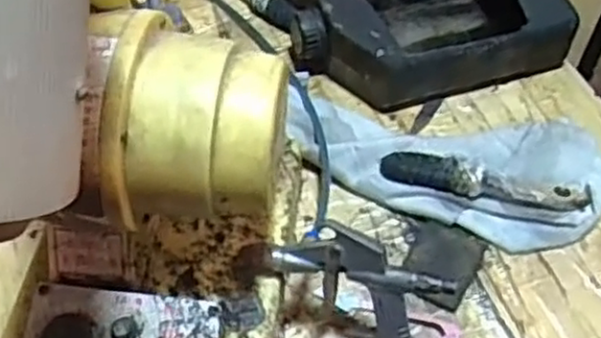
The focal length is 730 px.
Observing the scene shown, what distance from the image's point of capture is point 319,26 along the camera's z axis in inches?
24.39

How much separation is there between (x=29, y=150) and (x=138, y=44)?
5.67 inches

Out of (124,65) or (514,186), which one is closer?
(124,65)

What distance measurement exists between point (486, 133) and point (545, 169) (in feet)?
0.183

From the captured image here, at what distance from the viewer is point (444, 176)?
0.562 meters

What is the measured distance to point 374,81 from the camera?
0.610 m

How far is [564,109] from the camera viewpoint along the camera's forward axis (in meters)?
0.633

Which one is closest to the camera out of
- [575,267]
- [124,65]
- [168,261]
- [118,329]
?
[124,65]

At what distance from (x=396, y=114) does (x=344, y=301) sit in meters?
0.181

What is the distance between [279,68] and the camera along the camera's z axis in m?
0.387

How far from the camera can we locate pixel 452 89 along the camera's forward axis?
633mm

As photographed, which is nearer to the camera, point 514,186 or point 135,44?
point 135,44

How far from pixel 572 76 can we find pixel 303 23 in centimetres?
24.8

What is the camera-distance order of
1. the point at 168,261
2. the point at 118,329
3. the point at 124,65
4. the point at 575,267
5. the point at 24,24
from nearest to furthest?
the point at 24,24 → the point at 124,65 → the point at 118,329 → the point at 168,261 → the point at 575,267

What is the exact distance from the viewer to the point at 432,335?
0.515 m

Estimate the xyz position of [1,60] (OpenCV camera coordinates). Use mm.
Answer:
(-94, -34, 224)

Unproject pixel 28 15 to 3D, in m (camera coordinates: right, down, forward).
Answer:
(-0.086, -0.048, 0.226)

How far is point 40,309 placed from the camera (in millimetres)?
440

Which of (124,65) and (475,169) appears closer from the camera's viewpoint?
(124,65)

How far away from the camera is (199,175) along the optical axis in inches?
14.73

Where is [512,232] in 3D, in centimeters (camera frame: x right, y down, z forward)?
(15.7, 4.7, 55.7)

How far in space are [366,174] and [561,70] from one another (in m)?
0.229

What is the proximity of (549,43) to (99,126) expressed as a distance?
0.422 metres
